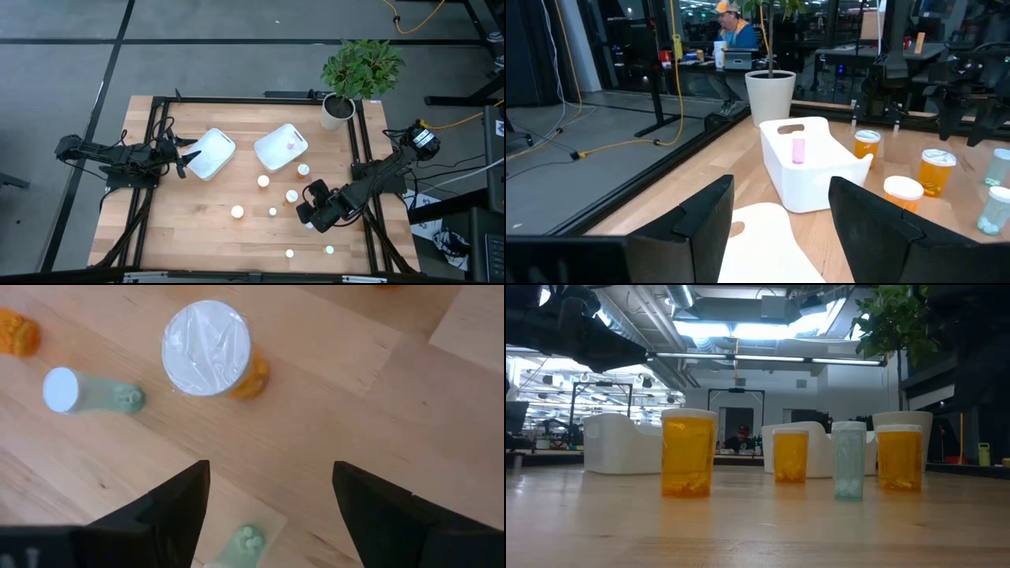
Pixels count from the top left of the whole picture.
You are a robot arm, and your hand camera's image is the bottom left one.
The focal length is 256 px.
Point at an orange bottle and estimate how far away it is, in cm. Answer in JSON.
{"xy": [210, 349], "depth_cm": 11.7}
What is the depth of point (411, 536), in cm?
6.2
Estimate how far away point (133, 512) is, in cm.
6.2
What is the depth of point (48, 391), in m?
0.150
